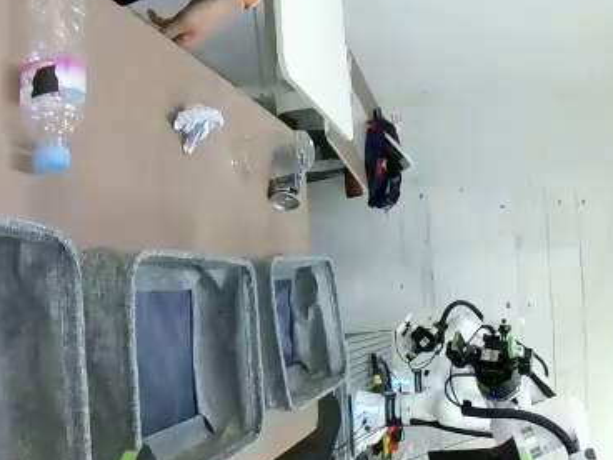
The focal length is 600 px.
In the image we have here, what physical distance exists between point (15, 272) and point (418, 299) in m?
3.60

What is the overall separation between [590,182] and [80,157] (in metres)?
3.71

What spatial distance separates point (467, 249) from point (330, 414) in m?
2.34

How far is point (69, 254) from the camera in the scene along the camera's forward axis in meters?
0.40

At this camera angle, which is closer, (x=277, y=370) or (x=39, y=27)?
(x=39, y=27)

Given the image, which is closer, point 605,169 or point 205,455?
point 205,455

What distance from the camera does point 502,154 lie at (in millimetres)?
3824

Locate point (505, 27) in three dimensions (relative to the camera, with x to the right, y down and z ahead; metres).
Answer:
(1.051, -1.094, 2.986)

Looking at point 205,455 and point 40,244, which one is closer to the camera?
point 40,244

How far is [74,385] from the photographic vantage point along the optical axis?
0.39 m

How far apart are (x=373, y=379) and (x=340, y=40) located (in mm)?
1303

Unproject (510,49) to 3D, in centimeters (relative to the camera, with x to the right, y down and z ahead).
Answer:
(116.0, -105.4, 323.5)

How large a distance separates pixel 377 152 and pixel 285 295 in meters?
1.81

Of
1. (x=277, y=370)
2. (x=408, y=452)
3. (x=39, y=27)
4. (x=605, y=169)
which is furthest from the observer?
(x=605, y=169)

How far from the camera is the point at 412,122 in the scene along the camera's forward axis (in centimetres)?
401.9

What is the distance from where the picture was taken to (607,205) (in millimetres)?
3583

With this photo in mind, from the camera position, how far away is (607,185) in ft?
11.80

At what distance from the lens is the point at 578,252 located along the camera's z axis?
3.61 meters

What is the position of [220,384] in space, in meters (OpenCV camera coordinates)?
(-0.106, 0.189, 0.723)

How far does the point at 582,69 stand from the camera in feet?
11.26

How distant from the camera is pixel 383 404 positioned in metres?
2.16

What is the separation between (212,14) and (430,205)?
321.7 centimetres

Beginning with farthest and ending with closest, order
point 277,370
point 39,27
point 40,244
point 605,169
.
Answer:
point 605,169, point 277,370, point 39,27, point 40,244
